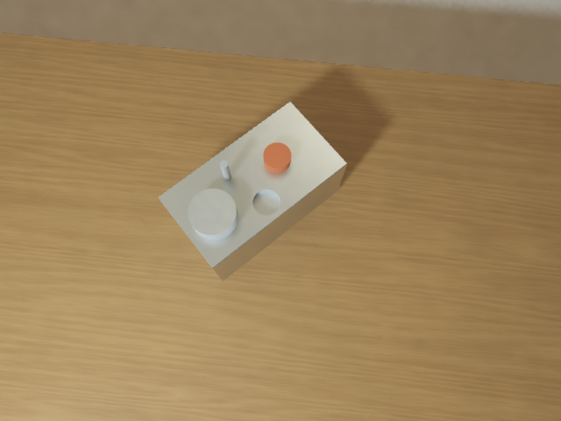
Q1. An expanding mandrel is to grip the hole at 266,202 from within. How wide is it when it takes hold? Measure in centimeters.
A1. roughly 2.4 cm

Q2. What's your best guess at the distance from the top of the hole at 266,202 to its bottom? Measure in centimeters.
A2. roughly 1.0 cm

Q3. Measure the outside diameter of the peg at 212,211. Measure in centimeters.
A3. roughly 4.1 cm

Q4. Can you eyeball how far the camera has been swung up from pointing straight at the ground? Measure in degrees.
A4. roughly 17°

